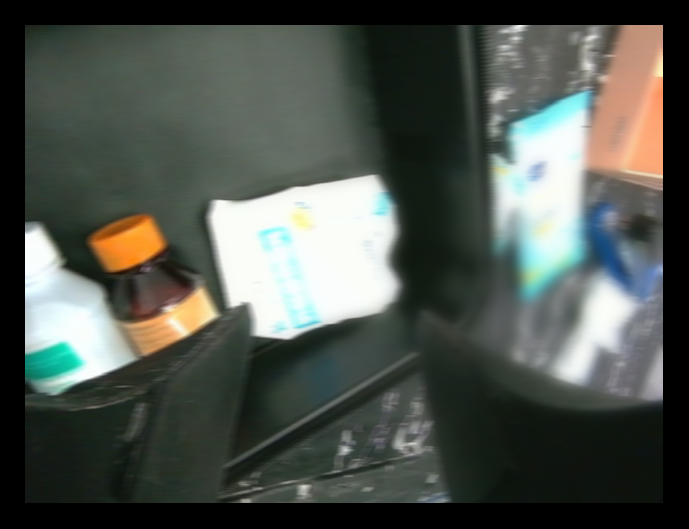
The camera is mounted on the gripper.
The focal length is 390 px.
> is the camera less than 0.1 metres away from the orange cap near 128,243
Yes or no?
No
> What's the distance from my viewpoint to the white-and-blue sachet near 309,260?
0.237 metres
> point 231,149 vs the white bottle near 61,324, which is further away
Point 231,149
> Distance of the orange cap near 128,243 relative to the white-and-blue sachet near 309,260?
0.100 metres
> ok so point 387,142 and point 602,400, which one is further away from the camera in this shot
Point 387,142
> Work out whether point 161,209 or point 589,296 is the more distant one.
Point 589,296
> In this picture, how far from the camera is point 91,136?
0.186 metres
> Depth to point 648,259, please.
0.403 metres
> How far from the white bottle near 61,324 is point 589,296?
0.507 metres
